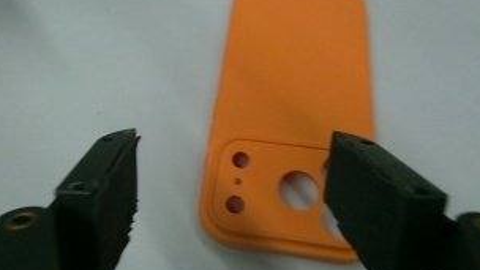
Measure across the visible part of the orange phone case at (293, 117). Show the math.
Physical span ≈ 7.3 cm
Opposite edges: (214, 106), (372, 129)
Span in the image = √((372 − 214)² + (129 − 106)²) = 160 px
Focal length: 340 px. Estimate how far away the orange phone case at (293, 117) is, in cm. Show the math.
Depth = focal length × physical span / span in the image = 340 × 7.3 / 160 = 15.5 cm
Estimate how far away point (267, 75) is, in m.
0.17
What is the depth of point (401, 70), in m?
0.18
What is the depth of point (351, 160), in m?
0.09
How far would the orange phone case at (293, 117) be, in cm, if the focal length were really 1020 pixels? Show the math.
Depth = focal length × physical span / span in the image = 1020 × 7.3 / 160 = 46.5 cm
